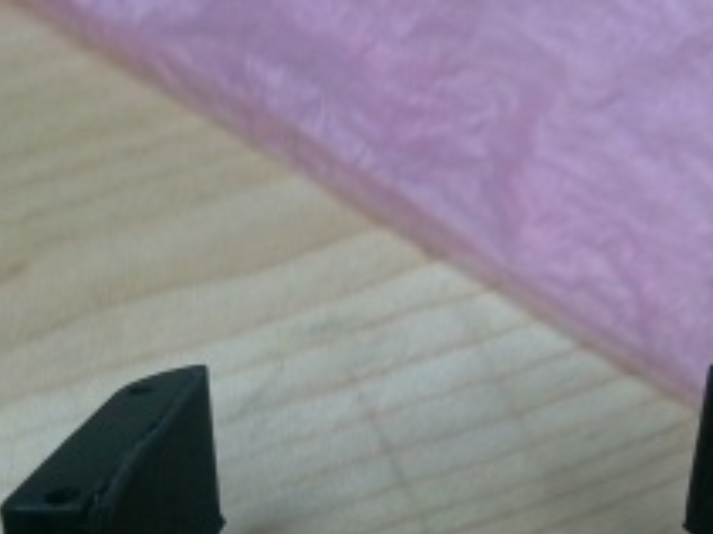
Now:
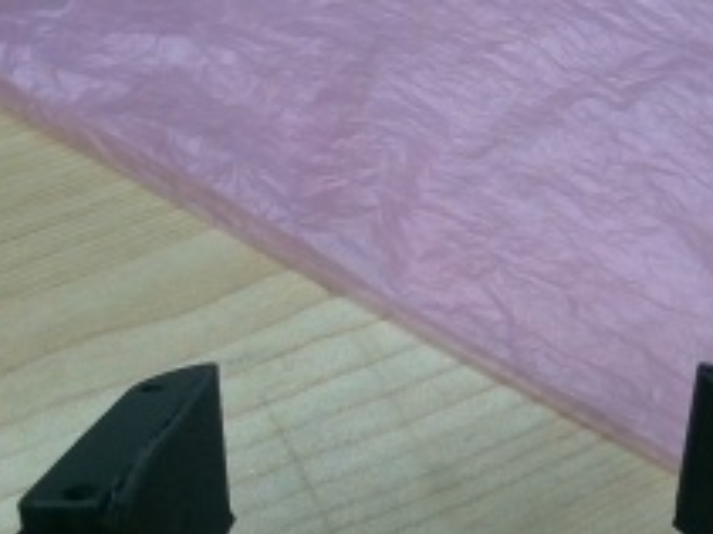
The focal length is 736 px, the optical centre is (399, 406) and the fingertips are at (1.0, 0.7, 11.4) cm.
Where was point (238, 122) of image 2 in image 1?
[325, 53]
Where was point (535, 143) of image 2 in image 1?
[666, 96]
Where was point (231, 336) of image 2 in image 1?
[314, 300]
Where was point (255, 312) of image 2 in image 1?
[342, 274]
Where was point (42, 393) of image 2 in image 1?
[95, 354]
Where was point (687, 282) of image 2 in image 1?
out of view
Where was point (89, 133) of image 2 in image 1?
[155, 58]
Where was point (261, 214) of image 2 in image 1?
[353, 160]
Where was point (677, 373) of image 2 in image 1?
out of view
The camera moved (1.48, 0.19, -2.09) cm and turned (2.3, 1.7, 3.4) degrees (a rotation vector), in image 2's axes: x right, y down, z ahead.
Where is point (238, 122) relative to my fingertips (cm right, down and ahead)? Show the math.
In image 1: (325, 53)
Lens distortion: small
Without the rotation = (325, 53) rotated by (-2.3, -1.7, -3.4) degrees = (285, 93)
Disparity in x = 285 - 238 = 47 px
Pixels from centre = 285 - 399 = -114 px
Depth = (focal length * move right - pixels from centre * move ahead) / disparity = (736 * 1.48 - (-114) * (-2.09)) / 47 = (1089.28 - 238.26) / 47 = 851.02 / 47 = 18.1 cm
Right of the camera = (x - centre x) * depth / focal length = (238 - 399) * 18.1 / 736 = -4.0 cm
Down from the camera = (y - centre y) * depth / focal length = (122 - 406) * 18.1 / 736 = -7.0 cm
Offset = (right, down, depth) - fingertips = (-4.0, -7.0, 18.1) - (1.0, 0.7, 11.4) = (-5.0, -7.7, 6.7) cm
Would the fingertips close on that exact spot? no
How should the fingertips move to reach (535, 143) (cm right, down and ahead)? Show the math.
In image 1: (666, 96)
Lens distortion: small
Without the rotation = (666, 96) rotated by (-2.3, -1.7, -3.4) degrees = (620, 119)
Disparity in x = 620 - 535 = 85 px
Pixels from centre = 620 - 399 = 221 px
Depth = (focal length * move right - pixels from centre * move ahead) / disparity = (736 * 1.48 - 221 * (-2.09)) / 85 = (1089.28 - (-461.89)) / 85 = 1551.17 / 85 = 18.2 cm
Right of the camera = (x - centre x) * depth / focal length = (535 - 399) * 18.2 / 736 = 3.4 cm
Down from the camera = (y - centre y) * depth / focal length = (143 - 406) * 18.2 / 736 = -6.5 cm
Offset = (right, down, depth) - fingertips = (3.4, -6.5, 18.2) - (1.0, 0.7, 11.4) = (2.4, -7.2, 6.8) cm
Would the fingertips close on that exact spot? no
